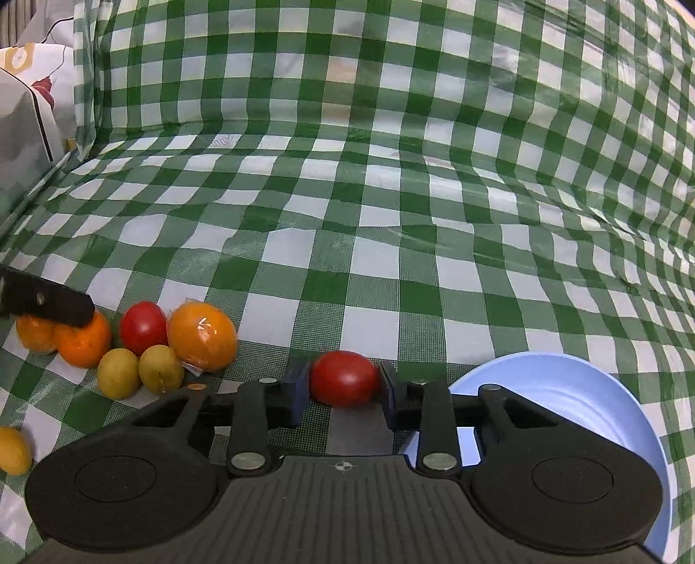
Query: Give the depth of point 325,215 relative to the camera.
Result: Around 25.1 cm.
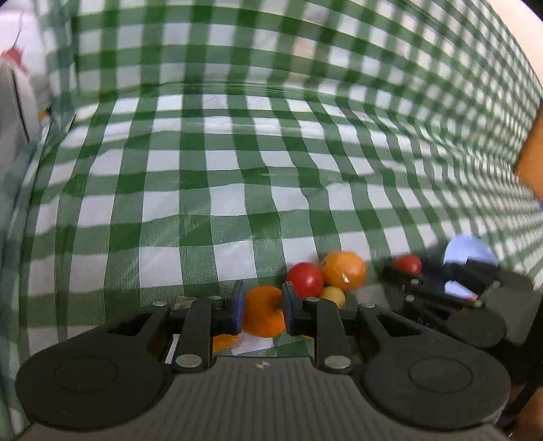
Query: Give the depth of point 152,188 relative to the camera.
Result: Around 21.1 cm.
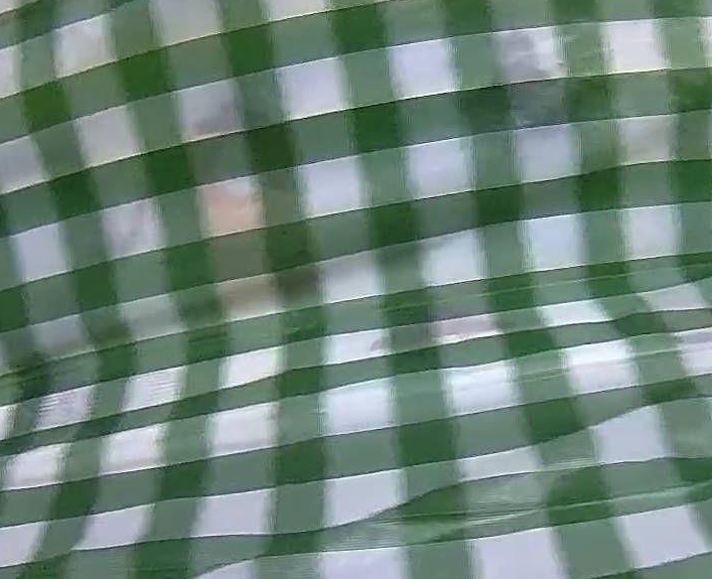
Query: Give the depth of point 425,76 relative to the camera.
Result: Around 41.2 cm.
